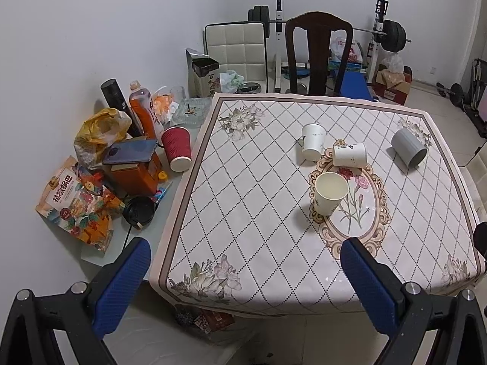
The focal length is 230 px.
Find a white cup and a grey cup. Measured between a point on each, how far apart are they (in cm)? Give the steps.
White cup: at (313, 142), depth ≈ 60.3 cm
Grey cup: at (409, 147), depth ≈ 55.2 cm
Difference across the image ≈ 29.9 cm
Depth difference = 60.3 − 55.2 = 5.1 cm
Total distance = √(difference across the image² + depth difference²) = √(29.9² + 5.1²) = 30.3 cm
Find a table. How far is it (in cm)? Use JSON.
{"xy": [280, 296], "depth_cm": 41.7}
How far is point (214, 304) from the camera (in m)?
0.456
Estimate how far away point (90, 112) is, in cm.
56.0
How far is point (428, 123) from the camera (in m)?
0.704
